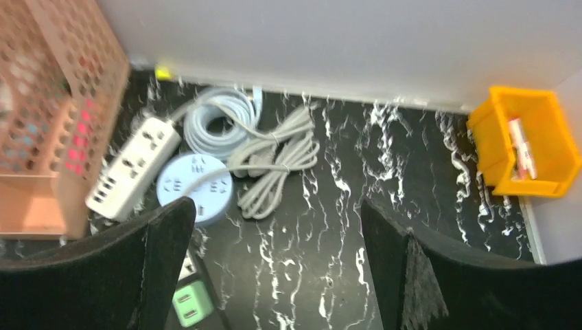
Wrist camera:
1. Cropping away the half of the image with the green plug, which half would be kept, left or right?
Right
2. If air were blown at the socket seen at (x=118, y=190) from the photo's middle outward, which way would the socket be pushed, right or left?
Left
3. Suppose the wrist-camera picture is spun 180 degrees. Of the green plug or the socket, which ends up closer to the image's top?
The green plug
